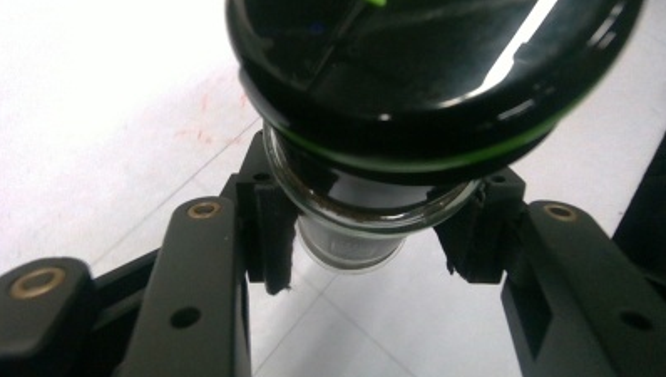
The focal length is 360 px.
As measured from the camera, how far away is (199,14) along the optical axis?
23.3cm

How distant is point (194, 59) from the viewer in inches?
8.67

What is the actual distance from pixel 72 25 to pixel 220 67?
9.3 centimetres

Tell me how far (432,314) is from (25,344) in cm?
16.3

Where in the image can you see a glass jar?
(352, 230)

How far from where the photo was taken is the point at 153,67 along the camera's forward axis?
0.21 meters

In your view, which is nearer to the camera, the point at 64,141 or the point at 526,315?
the point at 526,315

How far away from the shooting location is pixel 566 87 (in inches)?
2.09

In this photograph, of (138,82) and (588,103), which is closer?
(138,82)

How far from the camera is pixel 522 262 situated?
0.08 m

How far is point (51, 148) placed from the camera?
19.2cm

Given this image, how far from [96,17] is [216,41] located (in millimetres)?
75

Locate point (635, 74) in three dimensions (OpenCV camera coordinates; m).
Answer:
(0.216, -0.081, 0.254)

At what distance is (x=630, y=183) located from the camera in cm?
22.0

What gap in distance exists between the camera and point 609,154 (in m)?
0.23

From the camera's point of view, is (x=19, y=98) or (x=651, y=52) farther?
(x=651, y=52)

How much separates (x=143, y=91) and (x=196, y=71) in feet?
0.11

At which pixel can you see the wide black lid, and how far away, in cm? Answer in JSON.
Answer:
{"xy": [427, 62], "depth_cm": 5.4}

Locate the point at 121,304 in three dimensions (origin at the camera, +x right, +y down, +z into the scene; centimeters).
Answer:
(-4.1, 2.2, 7.0)
